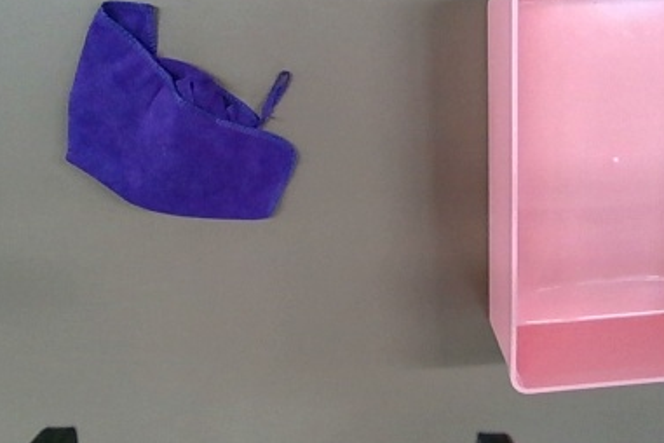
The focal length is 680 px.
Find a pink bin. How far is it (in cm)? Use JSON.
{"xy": [502, 164], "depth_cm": 52.9}
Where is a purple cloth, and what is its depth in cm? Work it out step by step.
Position in the image: (176, 136)
Endpoints: (76, 72), (290, 177)
Apparent size = √((290 - 76)² + (177 - 72)²) = 238 px
Real size ≈ 19.6 cm
Depth = focal length × real size / apparent size = 680 × 19.6 / 238 = 56.0 cm
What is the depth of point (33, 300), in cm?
60.5
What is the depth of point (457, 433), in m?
0.66
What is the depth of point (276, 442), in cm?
65.0
